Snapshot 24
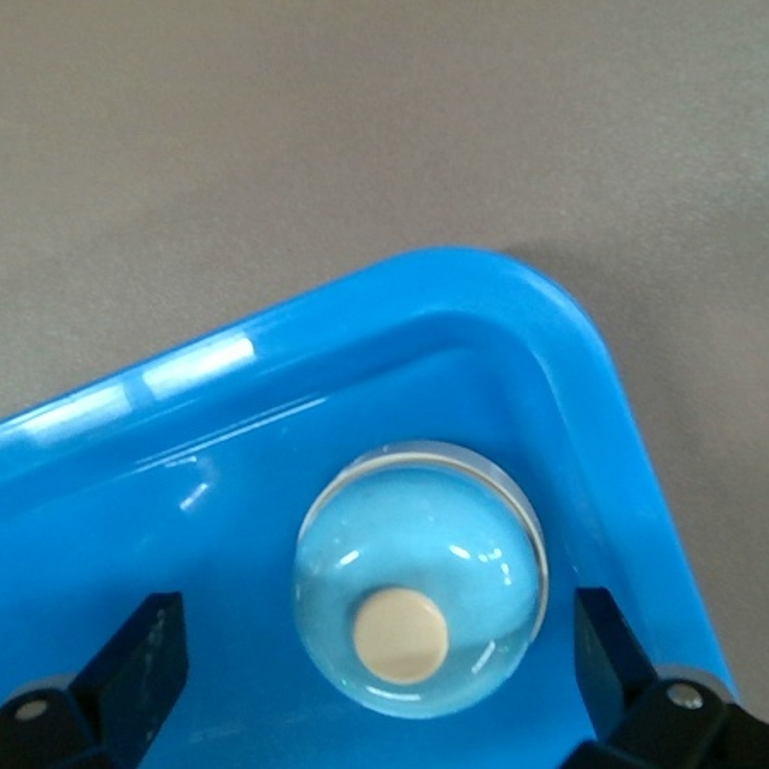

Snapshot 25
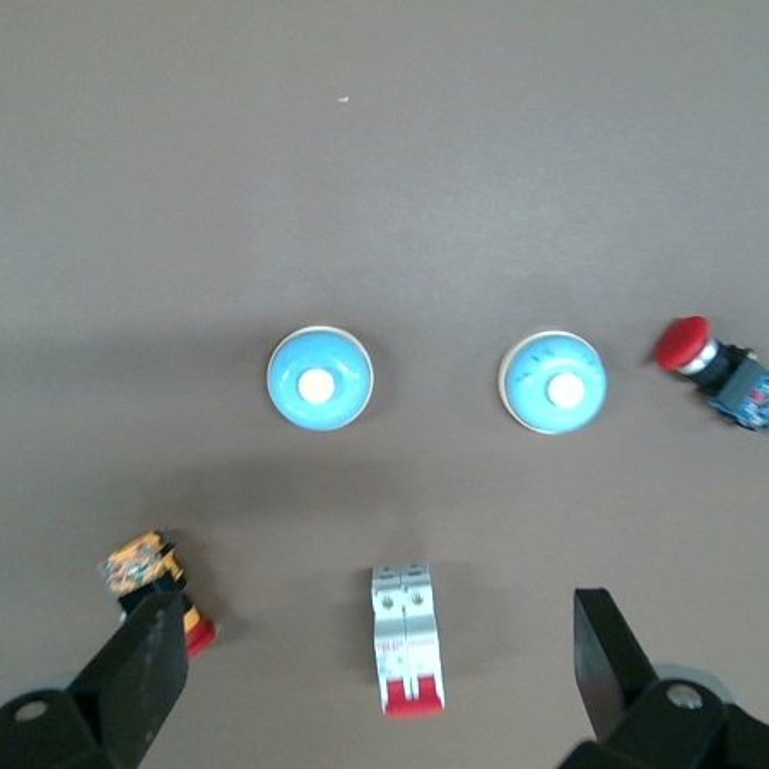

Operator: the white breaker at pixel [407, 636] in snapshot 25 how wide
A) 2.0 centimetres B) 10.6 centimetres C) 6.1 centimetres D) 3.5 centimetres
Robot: D) 3.5 centimetres
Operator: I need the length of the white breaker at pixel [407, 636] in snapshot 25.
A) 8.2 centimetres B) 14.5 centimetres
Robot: A) 8.2 centimetres
